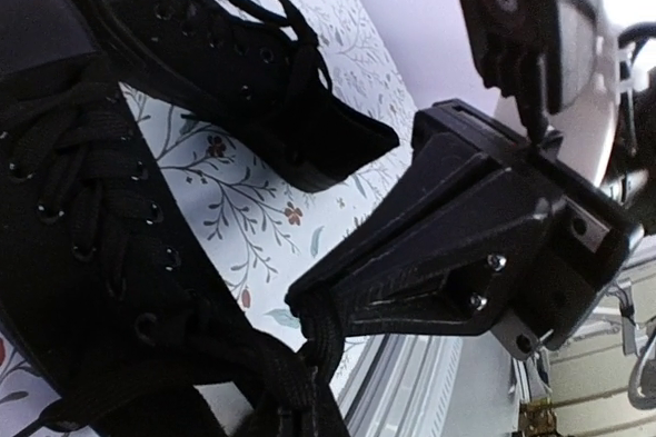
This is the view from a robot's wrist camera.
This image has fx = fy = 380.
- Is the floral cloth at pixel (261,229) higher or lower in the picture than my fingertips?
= higher
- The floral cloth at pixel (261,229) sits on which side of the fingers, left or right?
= left
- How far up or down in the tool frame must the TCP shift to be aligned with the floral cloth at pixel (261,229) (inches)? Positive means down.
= 1.3
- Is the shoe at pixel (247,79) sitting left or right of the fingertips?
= left
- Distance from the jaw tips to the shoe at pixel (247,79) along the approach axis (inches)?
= 5.6
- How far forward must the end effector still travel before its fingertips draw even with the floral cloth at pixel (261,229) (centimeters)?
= 14.0
